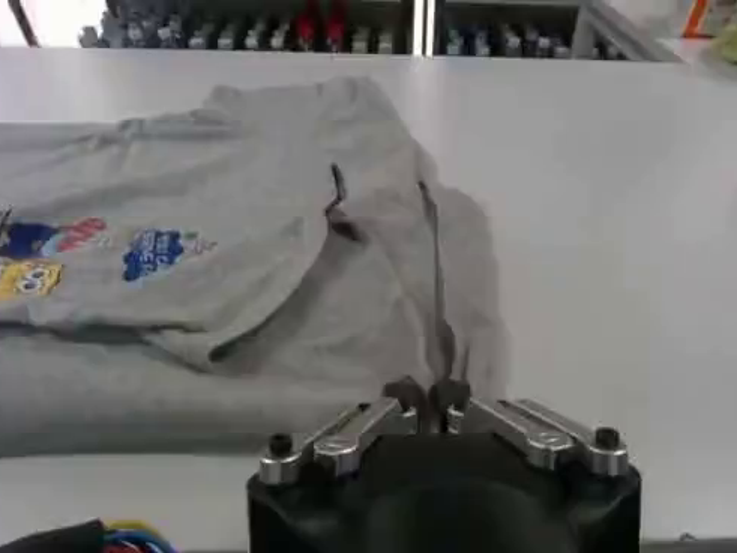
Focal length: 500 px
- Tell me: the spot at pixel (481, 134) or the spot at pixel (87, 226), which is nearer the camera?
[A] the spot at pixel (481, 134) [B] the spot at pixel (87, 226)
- [B]
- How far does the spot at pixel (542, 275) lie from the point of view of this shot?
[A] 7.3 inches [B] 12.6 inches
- [B]
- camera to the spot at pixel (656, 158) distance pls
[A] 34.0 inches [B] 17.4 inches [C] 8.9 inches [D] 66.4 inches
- [B]
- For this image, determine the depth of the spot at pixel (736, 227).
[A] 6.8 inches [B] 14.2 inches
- [B]
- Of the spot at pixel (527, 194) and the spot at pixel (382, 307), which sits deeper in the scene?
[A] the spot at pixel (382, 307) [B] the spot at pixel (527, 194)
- [B]
